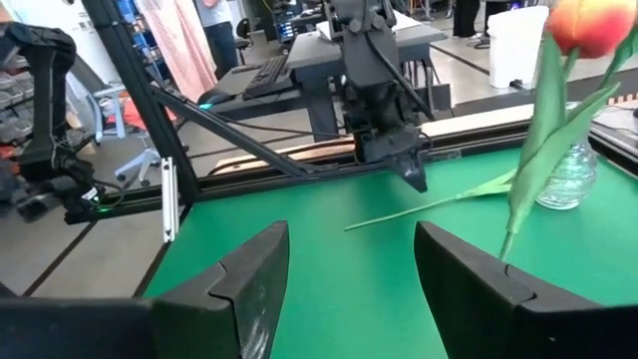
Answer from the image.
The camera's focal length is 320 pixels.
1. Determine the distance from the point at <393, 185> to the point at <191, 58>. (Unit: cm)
Best guess: 373.3 cm.
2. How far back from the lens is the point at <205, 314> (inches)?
I'd estimate 1.9 in.
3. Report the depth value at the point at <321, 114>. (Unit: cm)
Its depth is about 98.1 cm.
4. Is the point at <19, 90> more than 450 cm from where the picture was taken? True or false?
false
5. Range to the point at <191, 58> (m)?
Looks like 3.622 m.
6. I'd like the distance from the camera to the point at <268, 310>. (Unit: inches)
The depth is 3.2 in.
